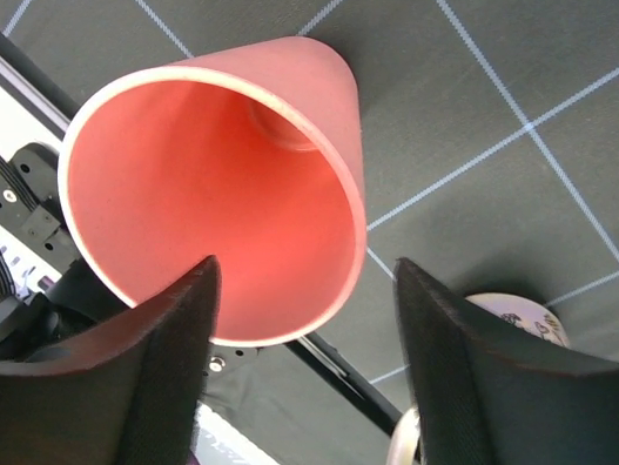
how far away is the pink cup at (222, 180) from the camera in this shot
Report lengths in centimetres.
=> 20.2 cm
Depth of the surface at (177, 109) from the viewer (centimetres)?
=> 16.9 cm
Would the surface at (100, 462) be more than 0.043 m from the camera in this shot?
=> yes
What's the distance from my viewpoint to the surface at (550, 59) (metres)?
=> 0.202 m
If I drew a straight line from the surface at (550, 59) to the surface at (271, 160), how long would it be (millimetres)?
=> 138 mm
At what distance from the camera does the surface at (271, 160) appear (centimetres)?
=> 23.4 cm
